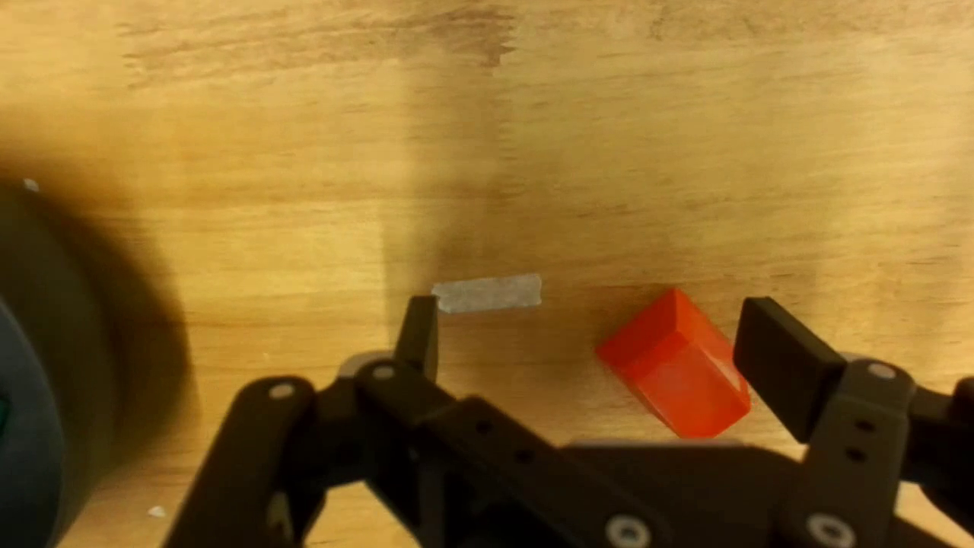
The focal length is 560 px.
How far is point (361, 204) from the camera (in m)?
0.204
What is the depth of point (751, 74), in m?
0.183
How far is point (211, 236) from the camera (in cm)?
21.1
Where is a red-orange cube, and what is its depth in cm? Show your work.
Pixel: (667, 352)
Opposite edges: (634, 318), (734, 422)
Size in the image = √((734 - 634)² + (422 - 318)²) = 144 px
True size ≈ 4.7 cm
Depth = focal length × true size / size in the image = 560 × 4.7 / 144 = 18.3 cm
